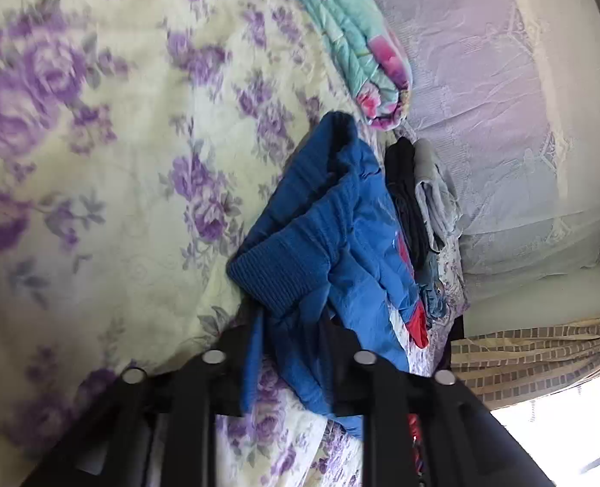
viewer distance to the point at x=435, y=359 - 950mm
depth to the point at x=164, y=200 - 80mm
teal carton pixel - no teal carton visible
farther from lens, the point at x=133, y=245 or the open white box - no open white box in view
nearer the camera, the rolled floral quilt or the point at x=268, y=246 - the point at x=268, y=246
